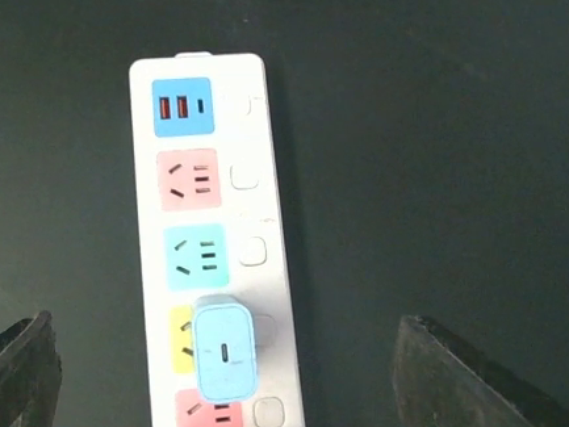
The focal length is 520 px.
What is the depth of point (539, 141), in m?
0.335
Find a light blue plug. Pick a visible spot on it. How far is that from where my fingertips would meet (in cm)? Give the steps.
Where the fingertips would meet: pixel (227, 343), depth ≈ 9.6 cm
Light blue plug: pixel (222, 321), depth ≈ 22.9 cm
Forward = object depth - fingertip depth = 22.9 - 9.6 = 13.3 cm
Right of the fingertips ≈ 0.2 cm
Down from the fingertips ≈ 3.6 cm
Straight-line distance = √(forward² + right² + down²) = √(13.3² + 0.2² + 3.6²) = 13.8 cm
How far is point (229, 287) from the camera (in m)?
0.273
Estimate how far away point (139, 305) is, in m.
0.296
